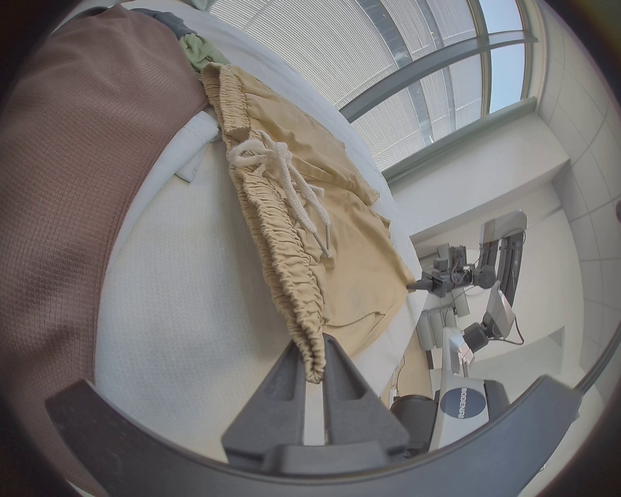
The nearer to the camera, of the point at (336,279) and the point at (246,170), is the point at (246,170).
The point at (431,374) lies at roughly 183 cm from the camera.
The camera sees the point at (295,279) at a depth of 8 cm.
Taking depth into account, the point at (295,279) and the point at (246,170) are 8 cm apart.
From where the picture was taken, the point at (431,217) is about 169 cm away.
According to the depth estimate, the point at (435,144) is 142 cm from the camera.
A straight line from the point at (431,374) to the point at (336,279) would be 312 cm long.
